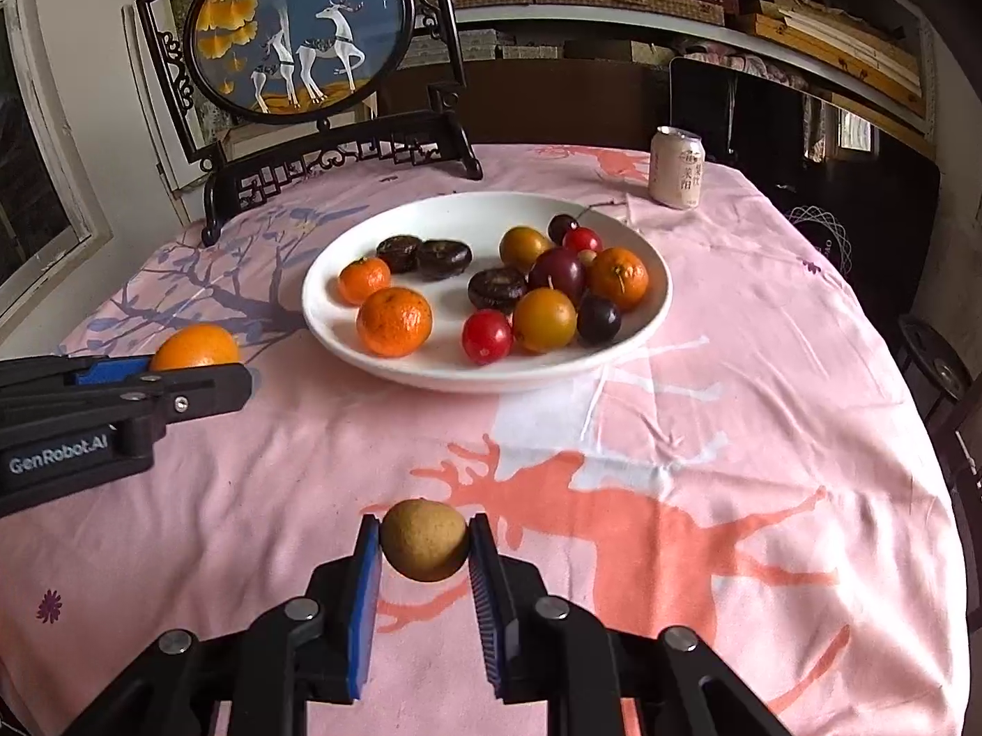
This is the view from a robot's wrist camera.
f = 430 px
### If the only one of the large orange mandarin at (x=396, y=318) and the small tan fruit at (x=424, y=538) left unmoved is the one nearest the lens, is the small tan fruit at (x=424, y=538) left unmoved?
Yes

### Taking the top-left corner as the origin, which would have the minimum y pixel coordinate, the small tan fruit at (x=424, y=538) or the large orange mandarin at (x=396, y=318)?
The large orange mandarin

